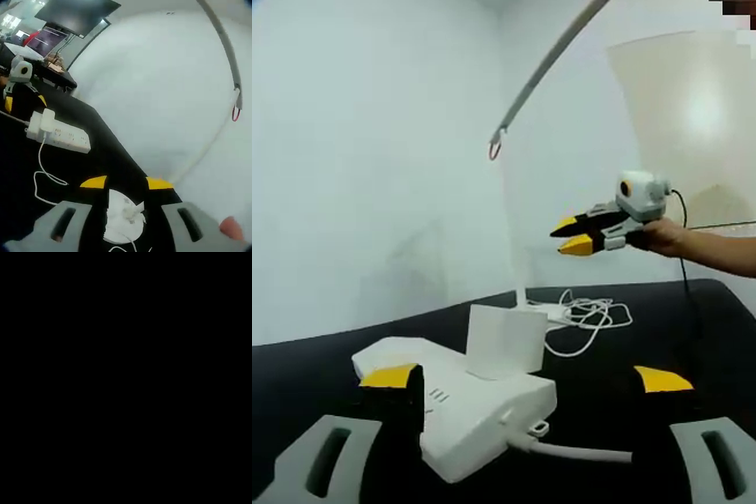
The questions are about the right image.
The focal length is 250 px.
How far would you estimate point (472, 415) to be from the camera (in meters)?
0.111

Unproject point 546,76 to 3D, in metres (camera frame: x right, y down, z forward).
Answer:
(0.149, -0.701, 0.781)

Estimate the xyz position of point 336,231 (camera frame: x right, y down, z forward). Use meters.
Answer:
(-0.380, -0.047, 0.457)

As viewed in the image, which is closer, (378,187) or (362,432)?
(362,432)

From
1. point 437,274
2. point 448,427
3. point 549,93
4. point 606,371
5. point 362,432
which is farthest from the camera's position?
point 549,93

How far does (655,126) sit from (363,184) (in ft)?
2.625

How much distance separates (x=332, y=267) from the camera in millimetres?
442

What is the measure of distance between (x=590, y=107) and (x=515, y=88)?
0.401m

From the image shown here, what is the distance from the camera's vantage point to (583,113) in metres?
0.697

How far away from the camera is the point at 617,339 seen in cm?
27.0

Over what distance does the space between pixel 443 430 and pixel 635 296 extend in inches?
19.82

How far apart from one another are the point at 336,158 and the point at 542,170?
0.666 m

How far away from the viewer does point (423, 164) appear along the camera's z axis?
64.6 cm

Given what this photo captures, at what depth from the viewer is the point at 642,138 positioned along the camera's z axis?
57.3 centimetres

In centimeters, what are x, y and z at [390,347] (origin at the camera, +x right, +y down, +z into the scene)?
(-12.6, 10.2, 23.1)

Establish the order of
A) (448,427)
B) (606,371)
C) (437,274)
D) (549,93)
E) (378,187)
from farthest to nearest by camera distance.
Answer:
(549,93)
(437,274)
(378,187)
(606,371)
(448,427)

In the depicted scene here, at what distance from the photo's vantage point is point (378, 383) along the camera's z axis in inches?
3.25

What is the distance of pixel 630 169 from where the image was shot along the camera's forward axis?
0.614 m

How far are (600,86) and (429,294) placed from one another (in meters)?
0.849

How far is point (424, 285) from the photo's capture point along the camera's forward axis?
62.4 cm

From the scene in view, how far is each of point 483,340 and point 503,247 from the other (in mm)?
722

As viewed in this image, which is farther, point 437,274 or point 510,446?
point 437,274

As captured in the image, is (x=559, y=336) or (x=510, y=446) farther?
(x=559, y=336)
